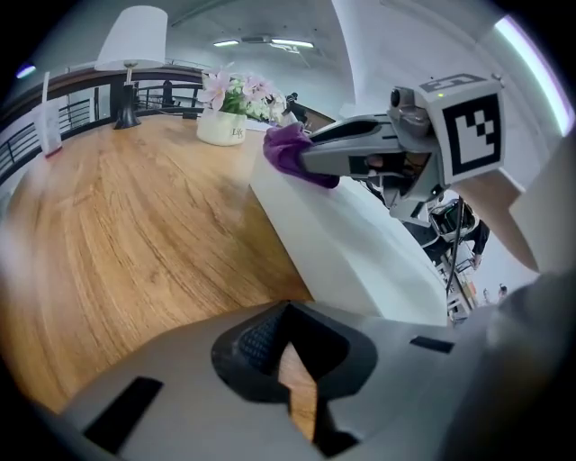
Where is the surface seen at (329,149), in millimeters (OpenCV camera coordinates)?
(37, -75, 110)

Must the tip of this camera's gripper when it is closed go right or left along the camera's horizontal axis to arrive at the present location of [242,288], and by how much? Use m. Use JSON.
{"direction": "left", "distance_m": 0.046}

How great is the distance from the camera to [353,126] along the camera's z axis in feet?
0.41

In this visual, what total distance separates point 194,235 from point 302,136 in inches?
5.85

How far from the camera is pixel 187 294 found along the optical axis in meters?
0.08

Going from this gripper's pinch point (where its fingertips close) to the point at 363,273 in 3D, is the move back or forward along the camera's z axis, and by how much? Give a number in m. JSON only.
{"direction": "back", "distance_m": 0.024}

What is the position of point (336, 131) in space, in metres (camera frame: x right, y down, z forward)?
(0.056, -0.119, 0.134)

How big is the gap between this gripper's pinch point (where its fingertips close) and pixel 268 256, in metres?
0.05

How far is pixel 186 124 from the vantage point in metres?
0.31

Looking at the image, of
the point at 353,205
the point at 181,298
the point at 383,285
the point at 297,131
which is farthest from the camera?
the point at 353,205

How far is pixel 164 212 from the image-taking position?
0.373 feet

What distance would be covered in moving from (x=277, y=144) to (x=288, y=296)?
0.516 ft

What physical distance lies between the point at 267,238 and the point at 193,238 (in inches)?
2.99

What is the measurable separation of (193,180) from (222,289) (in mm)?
158

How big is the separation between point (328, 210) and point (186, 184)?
184mm

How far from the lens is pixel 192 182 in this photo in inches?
6.25

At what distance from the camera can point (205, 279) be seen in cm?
9.6

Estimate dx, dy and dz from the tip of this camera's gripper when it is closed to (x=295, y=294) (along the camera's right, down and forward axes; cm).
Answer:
(-0.2, 0.5, 1.0)

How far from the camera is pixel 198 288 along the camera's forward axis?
0.09m

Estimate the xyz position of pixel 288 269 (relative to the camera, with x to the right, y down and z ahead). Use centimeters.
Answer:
(0.0, 3.9, 13.5)

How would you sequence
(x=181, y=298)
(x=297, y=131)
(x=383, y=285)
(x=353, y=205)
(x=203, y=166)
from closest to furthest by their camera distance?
(x=181, y=298) < (x=383, y=285) < (x=297, y=131) < (x=353, y=205) < (x=203, y=166)

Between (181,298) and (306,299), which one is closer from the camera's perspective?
(181,298)

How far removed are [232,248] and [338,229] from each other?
0.333 feet

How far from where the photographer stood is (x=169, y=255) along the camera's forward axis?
93 mm

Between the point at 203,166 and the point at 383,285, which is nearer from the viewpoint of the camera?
the point at 383,285

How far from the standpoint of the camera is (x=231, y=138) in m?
0.28
